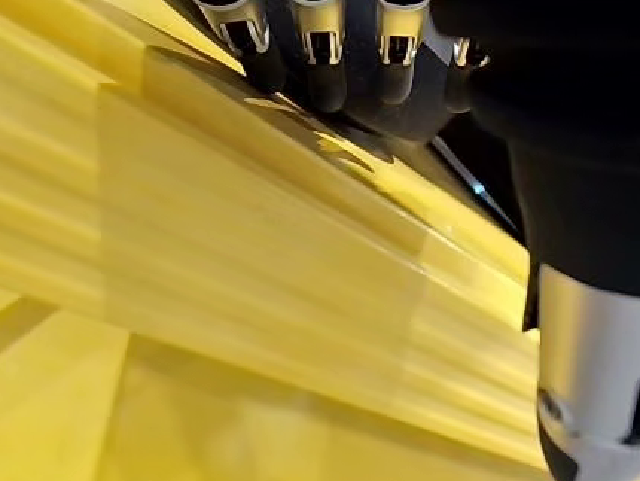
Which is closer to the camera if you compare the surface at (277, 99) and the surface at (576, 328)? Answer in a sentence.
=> I'd say the surface at (576, 328).
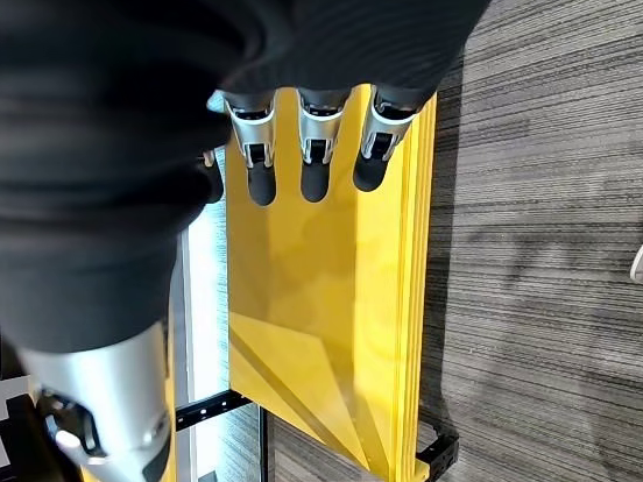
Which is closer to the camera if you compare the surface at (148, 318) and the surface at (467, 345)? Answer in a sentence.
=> I'd say the surface at (148, 318).
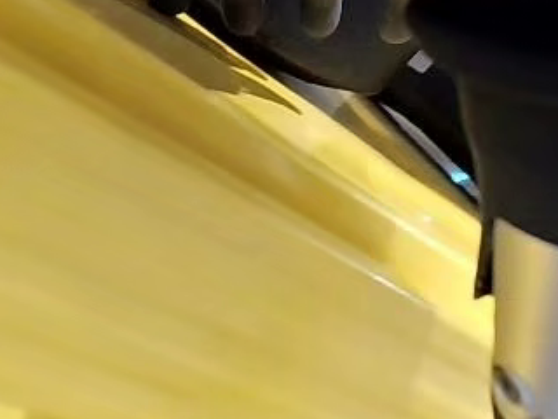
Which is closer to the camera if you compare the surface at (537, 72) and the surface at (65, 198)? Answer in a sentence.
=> I'd say the surface at (537, 72).
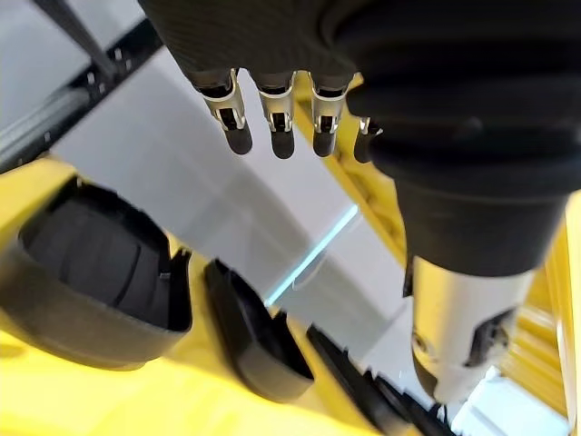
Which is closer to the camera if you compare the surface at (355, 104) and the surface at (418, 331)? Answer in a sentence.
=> I'd say the surface at (355, 104).
